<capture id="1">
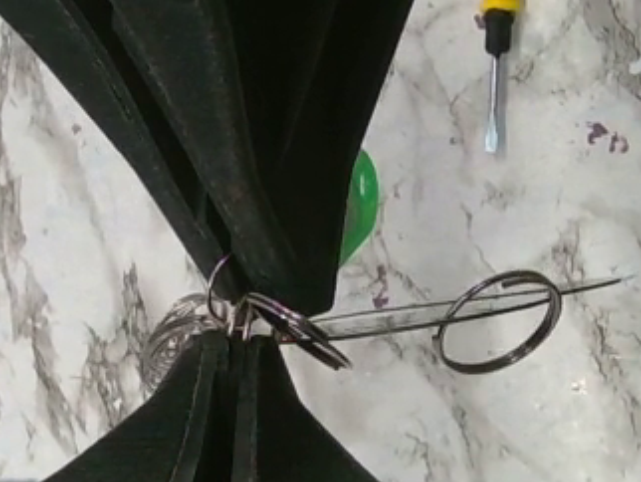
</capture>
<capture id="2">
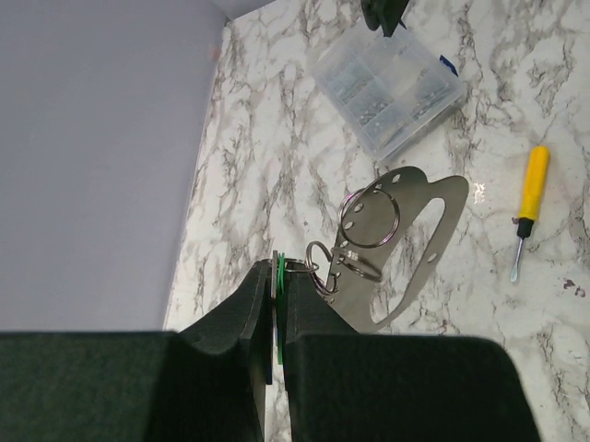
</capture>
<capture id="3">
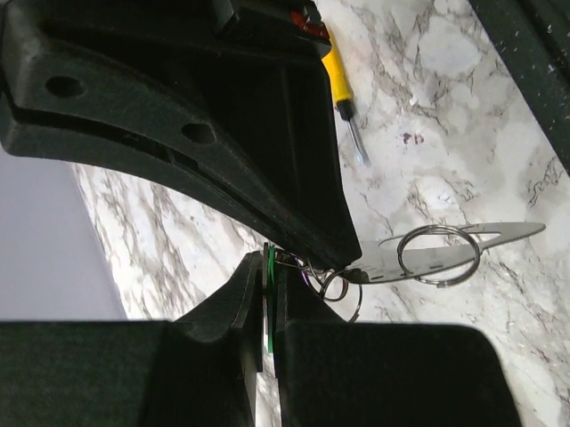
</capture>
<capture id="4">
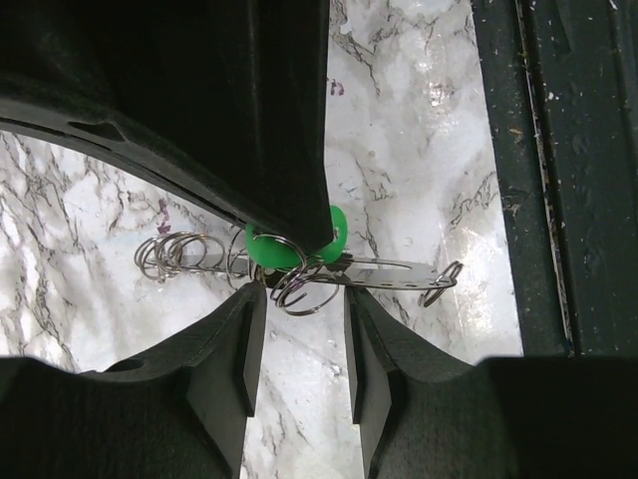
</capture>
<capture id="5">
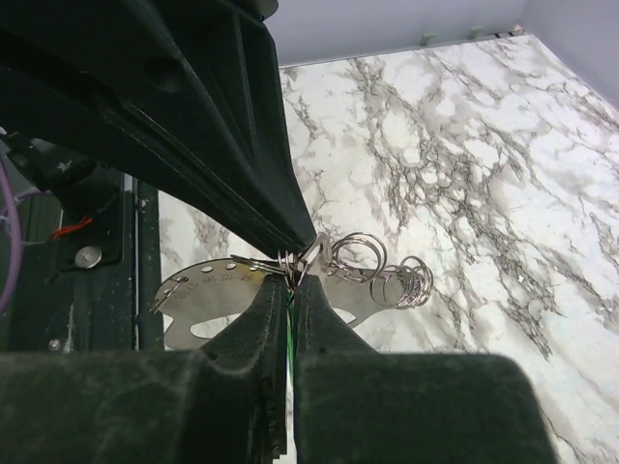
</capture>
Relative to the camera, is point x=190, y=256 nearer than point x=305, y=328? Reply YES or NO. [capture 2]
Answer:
NO
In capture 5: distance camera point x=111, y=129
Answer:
92 millimeters
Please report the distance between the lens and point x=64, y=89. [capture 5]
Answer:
82 millimeters
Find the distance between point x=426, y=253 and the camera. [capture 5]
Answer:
450 millimeters
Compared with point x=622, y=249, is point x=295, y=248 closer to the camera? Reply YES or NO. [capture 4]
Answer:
YES
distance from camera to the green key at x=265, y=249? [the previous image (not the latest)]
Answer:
122 millimeters
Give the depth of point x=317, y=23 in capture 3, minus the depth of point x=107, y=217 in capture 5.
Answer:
-341 millimeters
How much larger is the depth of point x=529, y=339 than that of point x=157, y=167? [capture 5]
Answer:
289 millimeters
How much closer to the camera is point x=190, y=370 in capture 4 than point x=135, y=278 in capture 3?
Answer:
568 millimeters
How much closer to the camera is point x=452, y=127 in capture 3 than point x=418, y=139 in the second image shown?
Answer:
171 millimeters
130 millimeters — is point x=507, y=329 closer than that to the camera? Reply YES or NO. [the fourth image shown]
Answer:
NO
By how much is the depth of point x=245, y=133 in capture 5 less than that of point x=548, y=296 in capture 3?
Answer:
166 millimeters
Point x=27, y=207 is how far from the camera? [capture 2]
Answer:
512 millimeters
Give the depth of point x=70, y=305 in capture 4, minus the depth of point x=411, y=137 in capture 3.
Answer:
-66 millimeters
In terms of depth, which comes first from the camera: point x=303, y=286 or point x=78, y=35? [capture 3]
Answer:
point x=78, y=35
